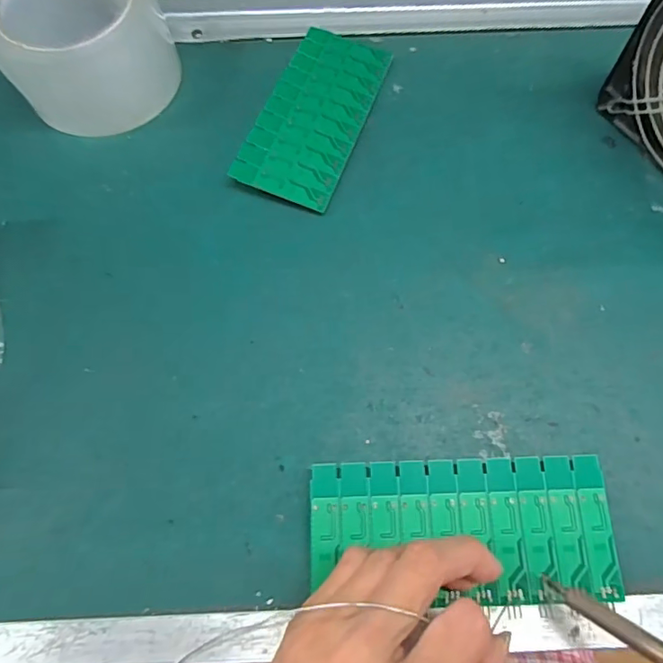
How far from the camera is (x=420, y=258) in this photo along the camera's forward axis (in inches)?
11.69

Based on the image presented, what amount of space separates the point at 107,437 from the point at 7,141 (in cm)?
22.6

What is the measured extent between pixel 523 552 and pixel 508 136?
25.0 centimetres

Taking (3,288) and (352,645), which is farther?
(3,288)

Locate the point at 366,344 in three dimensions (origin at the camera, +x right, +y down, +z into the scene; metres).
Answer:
(0.019, 0.007, 0.279)

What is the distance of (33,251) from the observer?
302 mm

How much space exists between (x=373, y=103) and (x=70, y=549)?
1.024 ft

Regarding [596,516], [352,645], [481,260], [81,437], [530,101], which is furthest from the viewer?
[530,101]

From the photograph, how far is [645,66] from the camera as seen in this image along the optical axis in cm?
28.7

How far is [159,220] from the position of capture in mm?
312

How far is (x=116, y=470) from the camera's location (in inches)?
10.31

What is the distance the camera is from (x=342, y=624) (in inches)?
7.35

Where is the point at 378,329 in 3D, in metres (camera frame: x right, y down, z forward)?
(0.026, -0.002, 0.283)

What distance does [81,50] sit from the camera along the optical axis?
0.998ft

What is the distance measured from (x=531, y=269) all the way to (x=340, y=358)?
0.124 m

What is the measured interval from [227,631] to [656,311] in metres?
0.274

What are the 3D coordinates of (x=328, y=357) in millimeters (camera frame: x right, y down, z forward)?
(-1, 14, 278)

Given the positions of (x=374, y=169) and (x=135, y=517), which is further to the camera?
(x=374, y=169)

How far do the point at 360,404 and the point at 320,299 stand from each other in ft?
0.209

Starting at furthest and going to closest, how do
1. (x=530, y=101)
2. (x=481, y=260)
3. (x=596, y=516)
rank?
(x=530, y=101)
(x=481, y=260)
(x=596, y=516)

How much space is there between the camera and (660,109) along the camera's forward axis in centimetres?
29.3

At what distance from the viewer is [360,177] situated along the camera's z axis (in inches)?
12.54

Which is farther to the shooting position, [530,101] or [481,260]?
[530,101]
